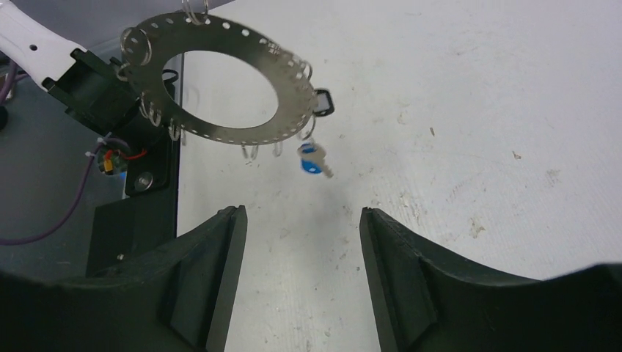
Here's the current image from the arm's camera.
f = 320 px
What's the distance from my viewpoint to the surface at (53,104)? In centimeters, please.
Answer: 61 centimeters
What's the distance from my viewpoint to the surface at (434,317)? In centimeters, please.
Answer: 7 centimeters
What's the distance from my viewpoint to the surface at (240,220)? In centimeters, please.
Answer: 14 centimeters
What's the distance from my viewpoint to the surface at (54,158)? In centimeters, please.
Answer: 54 centimeters
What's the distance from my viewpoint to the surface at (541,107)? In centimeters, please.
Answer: 36 centimeters
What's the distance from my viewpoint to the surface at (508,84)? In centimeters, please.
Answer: 38 centimeters
